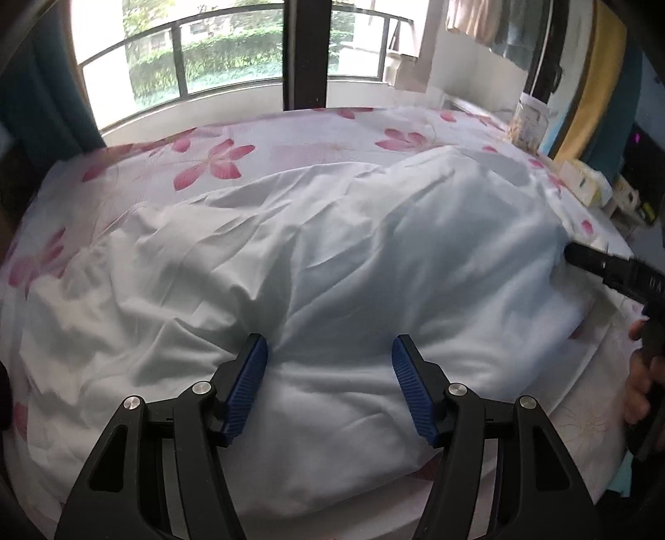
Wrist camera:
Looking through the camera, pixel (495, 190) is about 15.6 cm away.
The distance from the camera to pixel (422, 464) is 8.8 cm.
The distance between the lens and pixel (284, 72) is 37.2 cm.
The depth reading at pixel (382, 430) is 9.5 cm.
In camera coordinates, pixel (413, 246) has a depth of 13.1 cm.
